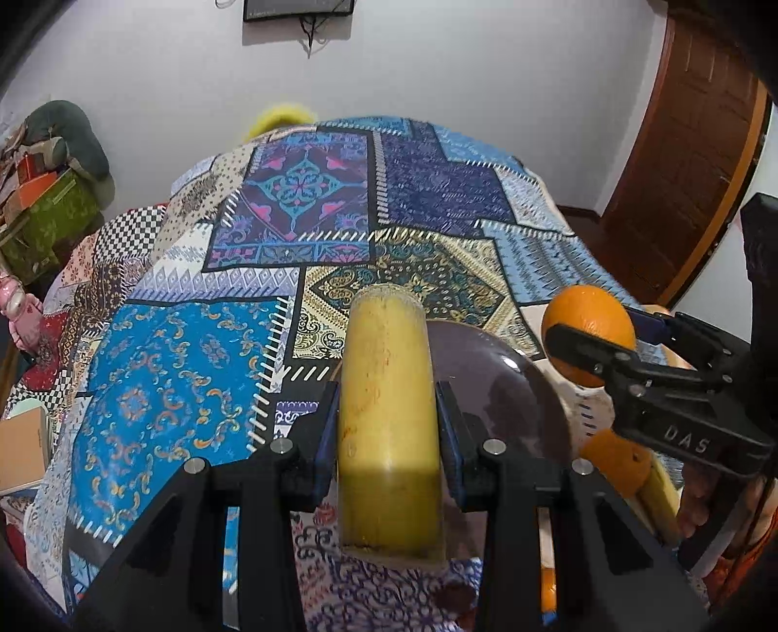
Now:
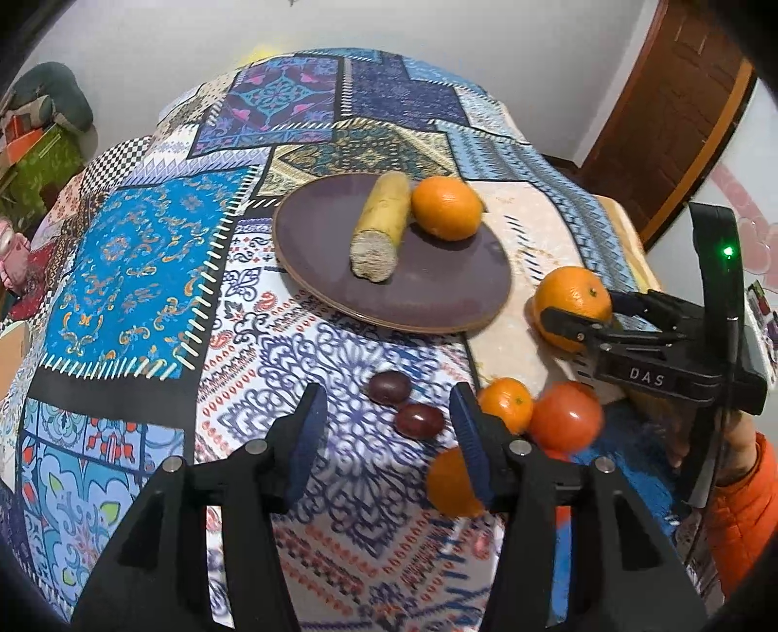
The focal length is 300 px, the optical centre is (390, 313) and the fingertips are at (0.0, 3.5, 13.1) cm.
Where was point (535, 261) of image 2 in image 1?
[590, 414]
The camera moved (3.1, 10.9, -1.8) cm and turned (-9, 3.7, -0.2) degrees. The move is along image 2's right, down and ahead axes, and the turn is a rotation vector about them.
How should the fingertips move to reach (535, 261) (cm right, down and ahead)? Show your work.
In image 1: (590, 414)
Lens distortion: too large to triangulate
Estimated depth ≈ 26.5 cm
Right of the camera ≈ 14.2 cm
Down from the camera ≈ -5.0 cm
Offset = (right, down, depth) − fingertips = (14.2, -5.0, 26.5) − (0.0, 3.5, 13.1) = (14.2, -8.5, 13.4) cm
Between the fingers? no
